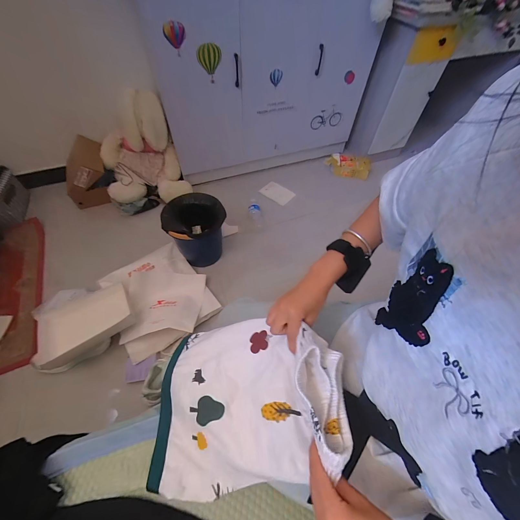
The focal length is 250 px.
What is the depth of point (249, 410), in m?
0.35
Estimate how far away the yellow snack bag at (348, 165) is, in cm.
168.7
